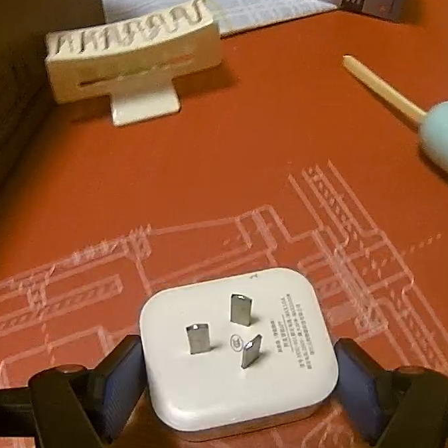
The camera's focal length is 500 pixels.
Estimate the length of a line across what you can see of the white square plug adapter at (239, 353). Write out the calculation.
Actual span ~ 5.5 cm
Edges: (147, 372), (328, 335)
Span in the image = sqrt((328 - 147)**2 + (372 - 335)**2) = 185 px
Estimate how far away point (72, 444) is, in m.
0.072
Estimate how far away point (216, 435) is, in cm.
14.9
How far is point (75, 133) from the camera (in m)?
0.239
